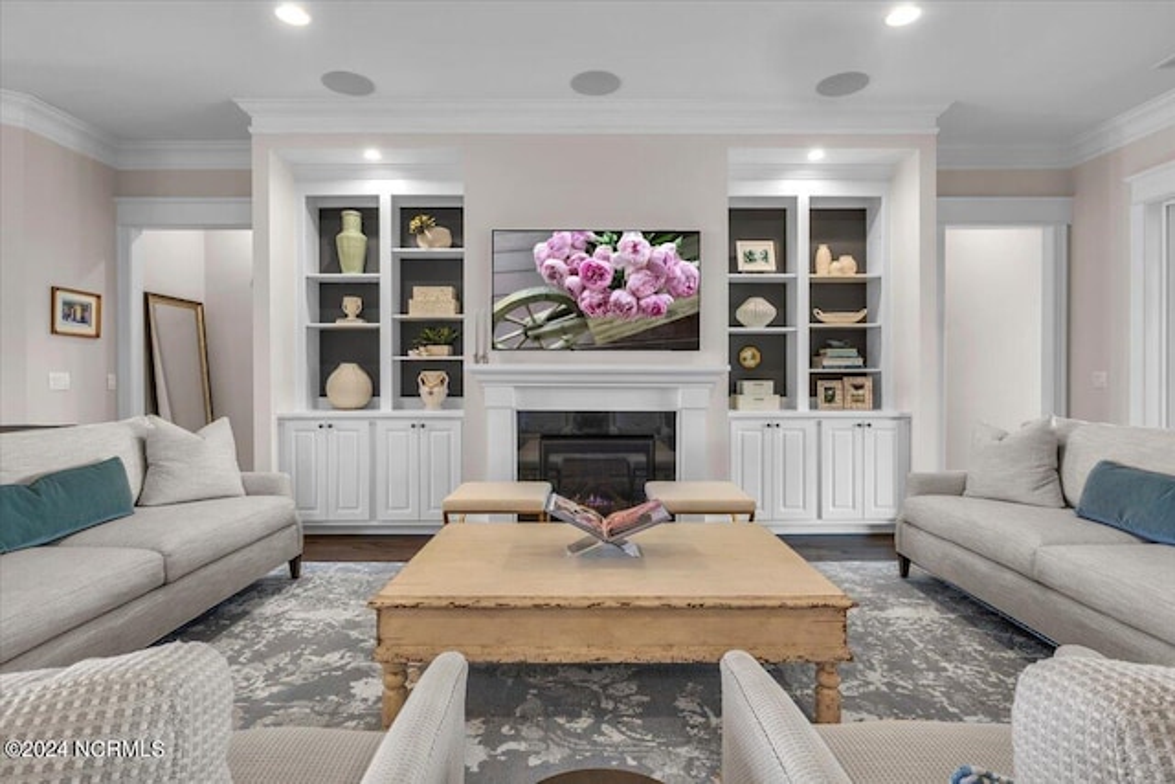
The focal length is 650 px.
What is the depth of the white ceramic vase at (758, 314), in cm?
483.2
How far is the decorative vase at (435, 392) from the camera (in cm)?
472.3
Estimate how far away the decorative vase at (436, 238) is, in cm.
479.7
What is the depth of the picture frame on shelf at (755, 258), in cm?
486.7
